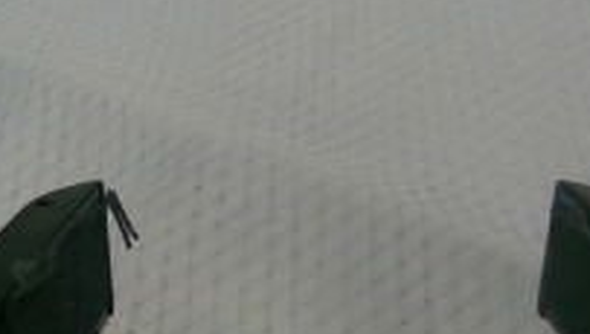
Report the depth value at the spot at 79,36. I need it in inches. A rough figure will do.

I'd say 9 inches.

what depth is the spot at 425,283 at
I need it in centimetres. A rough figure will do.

17 centimetres or so.

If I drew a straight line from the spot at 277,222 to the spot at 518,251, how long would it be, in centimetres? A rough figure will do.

It's about 7 centimetres.

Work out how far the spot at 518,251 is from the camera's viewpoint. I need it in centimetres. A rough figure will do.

18 centimetres, roughly.

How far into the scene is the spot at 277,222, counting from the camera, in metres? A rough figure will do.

0.18 metres, roughly.

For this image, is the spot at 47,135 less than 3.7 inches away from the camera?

No.

